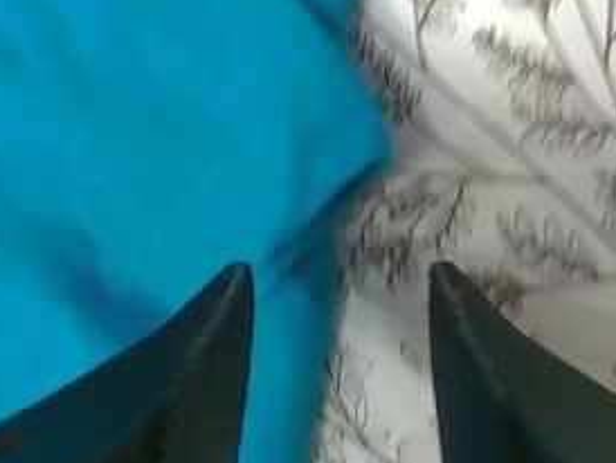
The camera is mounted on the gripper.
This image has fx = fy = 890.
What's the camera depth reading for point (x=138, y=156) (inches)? 6.9 inches.
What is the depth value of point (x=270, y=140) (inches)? 6.2 inches.
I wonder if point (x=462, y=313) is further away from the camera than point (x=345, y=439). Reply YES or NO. NO.
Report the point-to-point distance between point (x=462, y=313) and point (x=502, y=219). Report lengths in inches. 1.3 inches.
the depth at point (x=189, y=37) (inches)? 6.3 inches.
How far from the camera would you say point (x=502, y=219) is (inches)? 5.7 inches.
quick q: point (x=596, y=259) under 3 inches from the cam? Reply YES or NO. NO.
